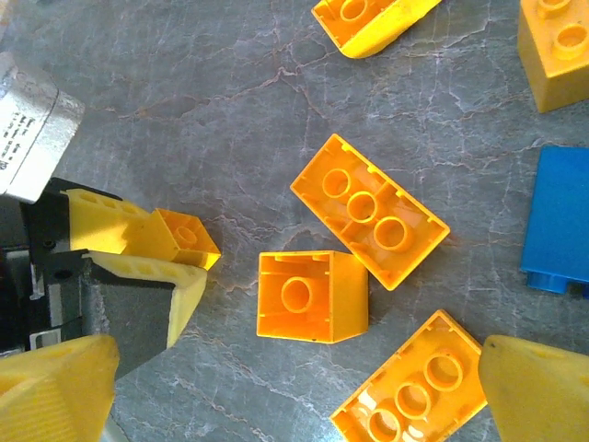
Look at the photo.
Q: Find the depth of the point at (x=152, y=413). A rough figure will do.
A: The point at (x=152, y=413) sits about 8 in away.
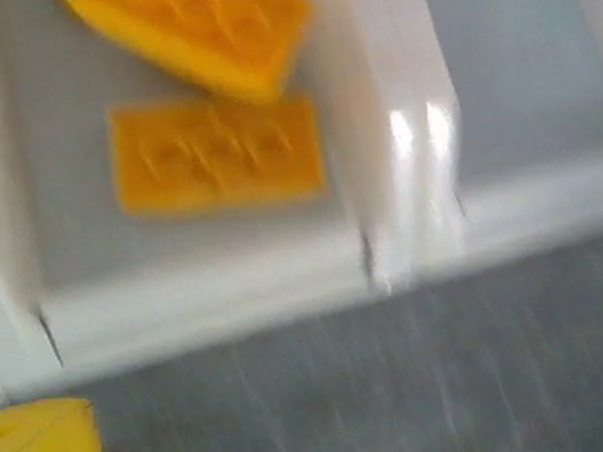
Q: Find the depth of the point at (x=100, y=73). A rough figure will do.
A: The point at (x=100, y=73) sits about 10 in away.
